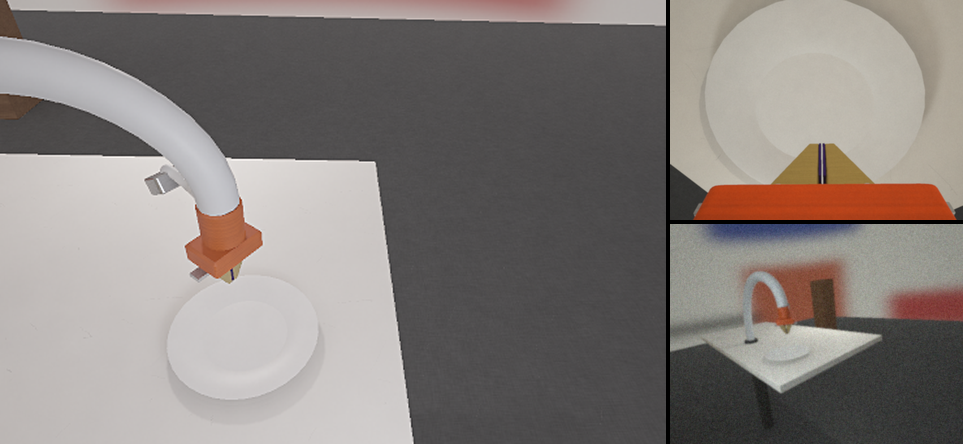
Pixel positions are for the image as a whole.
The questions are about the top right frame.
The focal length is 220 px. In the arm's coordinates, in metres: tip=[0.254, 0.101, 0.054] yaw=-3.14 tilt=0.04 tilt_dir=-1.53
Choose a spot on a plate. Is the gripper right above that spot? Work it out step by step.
Plate: at (814, 88)
Spot straight below the gripper: (821, 93)
Offset right in the picture ≈ -0.007 m
Offset up in the picture ≈ 0.006 m
Picture right, in the arm's axes = (cos(yaw), sin(yaw)) = (cos(-3.14), sin(-3.14)) = (-1.000, -0.002)
Picture up, in the arm's axes = (-sin(yaw), cos(yaw)) = (0.002, -1.000)
Move = offset right × picture right + offset up × picture up = -0.007 × (-1.000, -0.002) + 0.006 × (0.002, -1.000) = (0.007, -0.006) m
Target = tip + move = (0.254, 0.101) + (0.007, -0.006) = (0.261, 0.095) m
Distance to move = √(0.007² + (-0.006)²) = 0.009 m
Lined up (within 0.02 m)? 0.009 < 0.02, so yes
